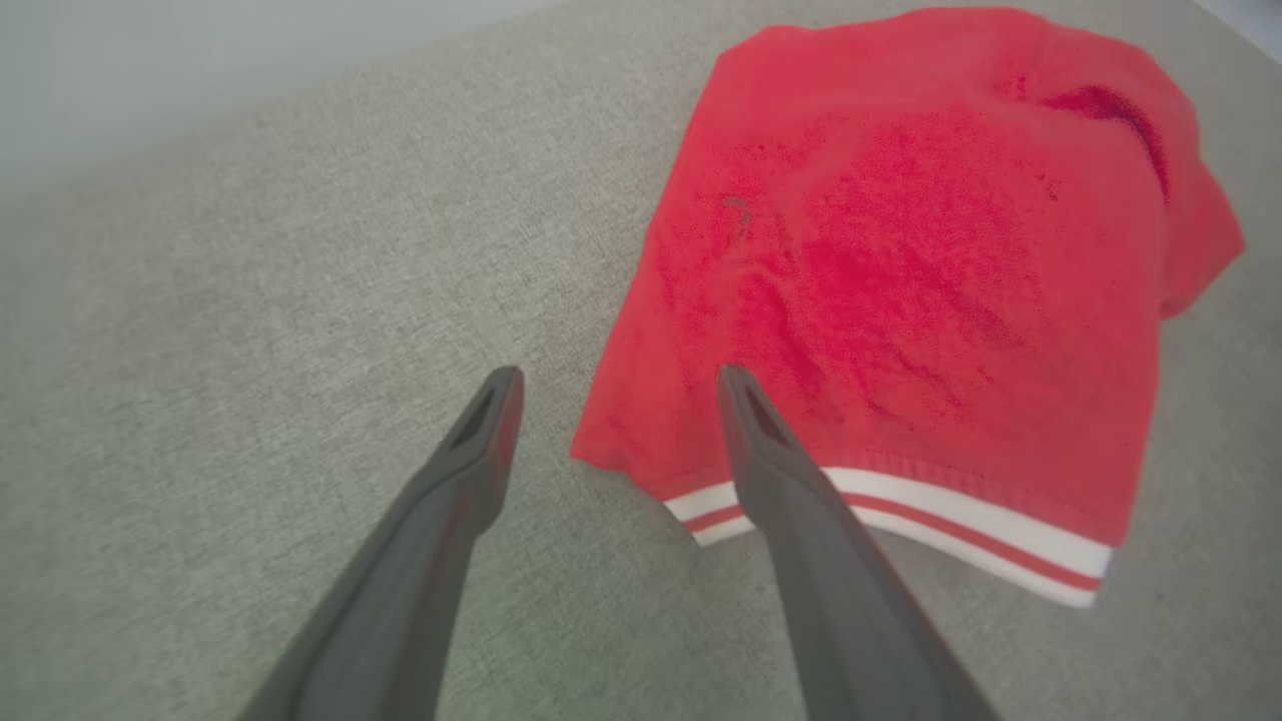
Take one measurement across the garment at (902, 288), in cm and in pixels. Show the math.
Physical size ≈ 15.3 cm
Edge pixels: (660, 201), (1157, 381)
Apparent size = sqrt((1157 - 660)^2 + (381 - 201)^2) = 529 px
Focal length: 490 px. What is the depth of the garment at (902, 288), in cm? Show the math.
Depth = focal length * physical size / apparent size = 490 * 15.3 / 529 = 14.2 cm
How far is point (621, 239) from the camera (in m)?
0.18
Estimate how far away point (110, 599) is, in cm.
12.4
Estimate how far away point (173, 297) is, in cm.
16.5
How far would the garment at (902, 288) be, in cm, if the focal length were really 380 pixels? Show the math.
Depth = focal length * physical size / apparent size = 380 * 15.3 / 529 = 11.0 cm
